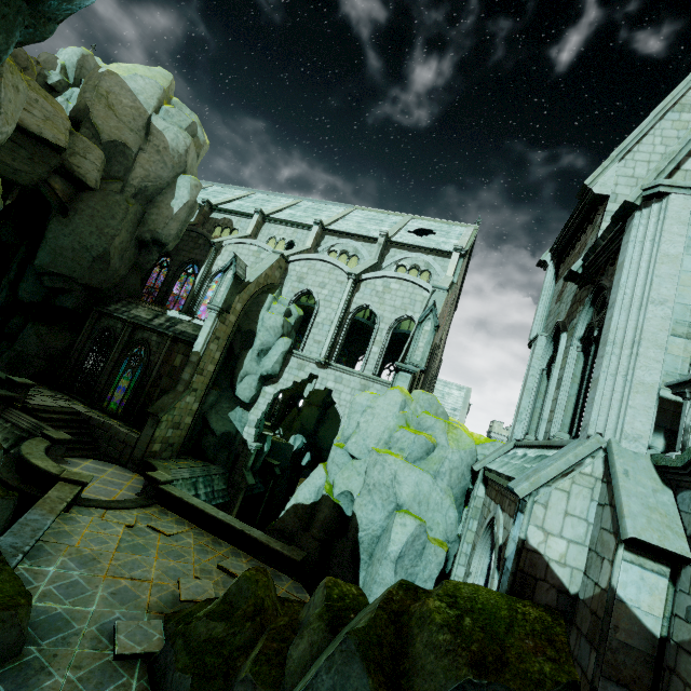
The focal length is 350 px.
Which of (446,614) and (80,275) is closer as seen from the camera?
(446,614)

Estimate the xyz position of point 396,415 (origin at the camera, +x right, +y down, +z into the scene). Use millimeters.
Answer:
(2237, 3038, 15070)

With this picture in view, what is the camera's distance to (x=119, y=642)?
7.41m

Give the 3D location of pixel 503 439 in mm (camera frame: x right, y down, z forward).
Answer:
(21546, 12869, 47062)

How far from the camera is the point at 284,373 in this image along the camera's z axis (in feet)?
75.8

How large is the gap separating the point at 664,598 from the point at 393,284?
20.0 meters

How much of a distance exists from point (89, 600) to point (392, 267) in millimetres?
24784

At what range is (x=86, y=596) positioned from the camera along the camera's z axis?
28.2ft

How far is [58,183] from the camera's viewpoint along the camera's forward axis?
2042 centimetres

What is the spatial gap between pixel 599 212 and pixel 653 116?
3.36 meters

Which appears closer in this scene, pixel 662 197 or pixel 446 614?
pixel 446 614

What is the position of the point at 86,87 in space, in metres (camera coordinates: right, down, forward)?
(-16.90, -16.83, 22.58)

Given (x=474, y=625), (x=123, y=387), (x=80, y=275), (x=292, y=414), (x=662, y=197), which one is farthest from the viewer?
(x=292, y=414)

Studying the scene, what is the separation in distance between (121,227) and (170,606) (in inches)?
855

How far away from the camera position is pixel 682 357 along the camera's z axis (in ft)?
20.6

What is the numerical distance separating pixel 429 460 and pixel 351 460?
3.68m

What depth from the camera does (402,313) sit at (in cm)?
2258

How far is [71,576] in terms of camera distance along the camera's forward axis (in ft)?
29.8

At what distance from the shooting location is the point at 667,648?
4633 millimetres

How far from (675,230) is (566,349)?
4.55 m

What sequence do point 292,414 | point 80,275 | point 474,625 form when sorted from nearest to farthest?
point 474,625 < point 80,275 < point 292,414

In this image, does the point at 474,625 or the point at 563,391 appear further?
the point at 563,391

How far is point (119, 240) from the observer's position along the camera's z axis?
22344 millimetres
